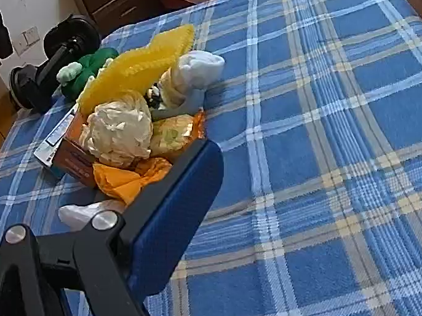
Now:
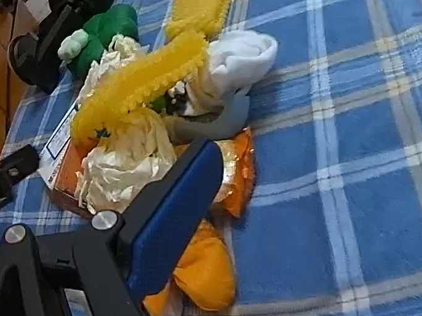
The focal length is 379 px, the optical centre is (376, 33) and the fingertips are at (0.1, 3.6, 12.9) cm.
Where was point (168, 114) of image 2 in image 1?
[148, 104]
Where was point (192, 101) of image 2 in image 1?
[164, 100]
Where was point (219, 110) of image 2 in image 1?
[183, 101]
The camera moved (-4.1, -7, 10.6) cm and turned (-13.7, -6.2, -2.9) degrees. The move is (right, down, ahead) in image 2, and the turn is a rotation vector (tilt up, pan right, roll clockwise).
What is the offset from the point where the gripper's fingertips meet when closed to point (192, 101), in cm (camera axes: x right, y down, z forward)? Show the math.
Match in image 1: (164, 100)
Lens distortion: large, but it has little effect on this depth
With the camera's turn undone = (164, 100) rotated by (13.7, 6.2, 2.9) degrees = (216, -2)
Parallax in y = -2 - 101 = -103 px
Pixels from centre = -2 - 33 = -35 px
Depth = (focal length · move down - pixels from centre · move ahead) / parallax = (379 · (-7) - (-35) · 10.6) / (-103) = (-2653 - (-371)) / (-103) = -2282 / (-103) = 22.2 cm
Right of the camera ≈ -12.0 cm
Down from the camera ≈ 4.4 cm
Offset = (right, down, depth) - fingertips = (-12.0, 4.4, 22.2) - (0.1, 3.6, 12.9) = (-12.1, 0.8, 9.3) cm
Would the fingertips close on that exact spot? no
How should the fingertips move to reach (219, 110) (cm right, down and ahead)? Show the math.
Match in image 1: (183, 101)
Lens distortion: large, but it has little effect on this depth
With the camera's turn undone = (183, 101) rotated by (13.7, 6.2, 2.9) degrees = (233, 0)
Parallax in y = 0 - 110 = -110 px
Pixels from centre = 0 - 33 = -33 px
Depth = (focal length · move down - pixels from centre · move ahead) / parallax = (379 · (-7) - (-33) · 10.6) / (-110) = (-2653 - (-349.8)) / (-110) = -2303.2 / (-110) = 20.9 cm
Right of the camera ≈ -9.4 cm
Down from the camera ≈ 4.6 cm
Offset = (right, down, depth) - fingertips = (-9.4, 4.6, 20.9) - (0.1, 3.6, 12.9) = (-9.5, 1.0, 8.0) cm
Would the fingertips close on that exact spot? no
